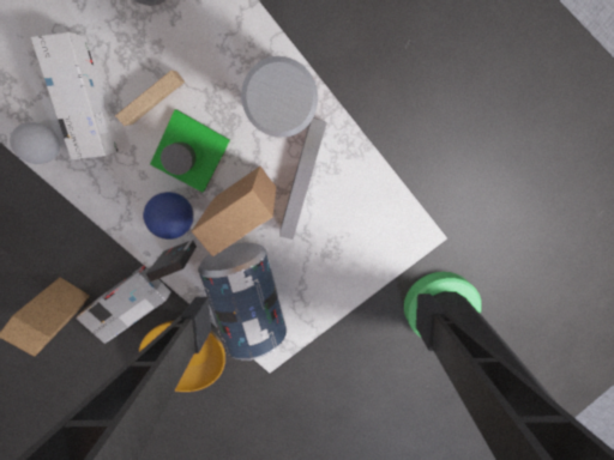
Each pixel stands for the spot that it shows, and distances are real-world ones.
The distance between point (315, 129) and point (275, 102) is 12.1 centimetres.
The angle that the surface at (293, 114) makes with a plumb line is 90°.
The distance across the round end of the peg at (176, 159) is 3.0 centimetres.
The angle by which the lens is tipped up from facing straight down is 20°.
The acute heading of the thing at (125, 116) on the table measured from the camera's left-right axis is 35°.
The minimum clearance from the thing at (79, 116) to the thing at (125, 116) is 1.5 centimetres.
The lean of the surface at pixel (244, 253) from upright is 0°.
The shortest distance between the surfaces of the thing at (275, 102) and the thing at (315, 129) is 0.9 centimetres.
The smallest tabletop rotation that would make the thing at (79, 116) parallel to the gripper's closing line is 85°.
